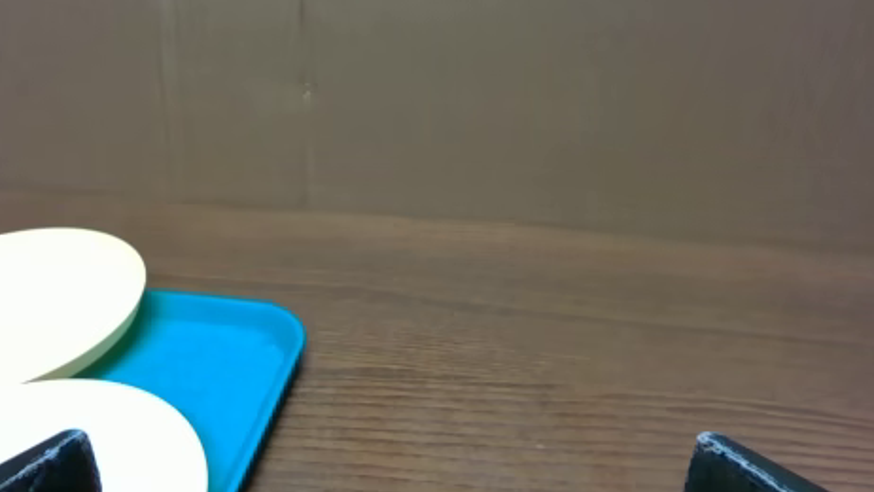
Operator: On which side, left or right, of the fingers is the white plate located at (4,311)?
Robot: Left.
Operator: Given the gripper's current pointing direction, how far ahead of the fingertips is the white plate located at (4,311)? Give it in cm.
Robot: Roughly 30.4cm.
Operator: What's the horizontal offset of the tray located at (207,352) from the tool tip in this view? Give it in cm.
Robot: 12.3cm left.
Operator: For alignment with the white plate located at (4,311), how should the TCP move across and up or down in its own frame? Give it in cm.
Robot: 27.8cm left; 15.7cm down.
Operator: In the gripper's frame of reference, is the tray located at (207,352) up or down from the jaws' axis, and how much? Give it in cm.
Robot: 16.8cm down.
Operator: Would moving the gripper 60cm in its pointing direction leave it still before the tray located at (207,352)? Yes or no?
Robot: No.
